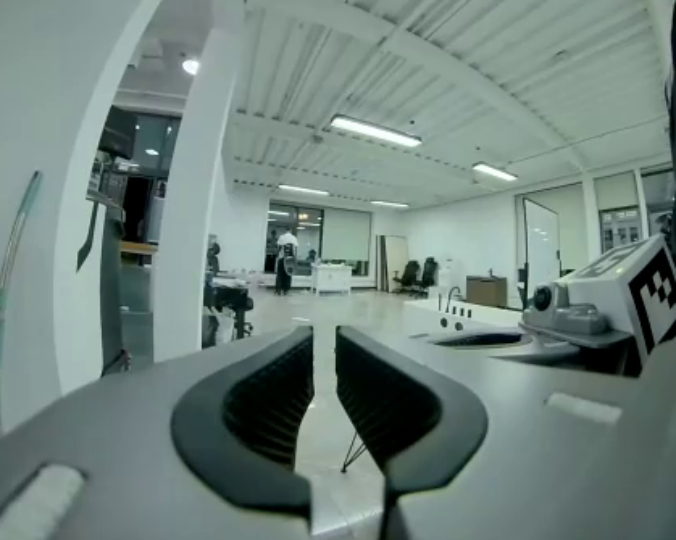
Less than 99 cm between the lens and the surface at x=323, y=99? No.
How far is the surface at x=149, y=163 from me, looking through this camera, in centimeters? It's 500.6 cm away.
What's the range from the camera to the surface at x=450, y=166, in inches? The surface at x=450, y=166 sits about 157.0 in away.
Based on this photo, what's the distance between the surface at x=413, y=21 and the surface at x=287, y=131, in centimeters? Roughly 211.1 cm.
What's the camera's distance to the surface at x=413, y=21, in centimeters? Looks like 114.7 cm.
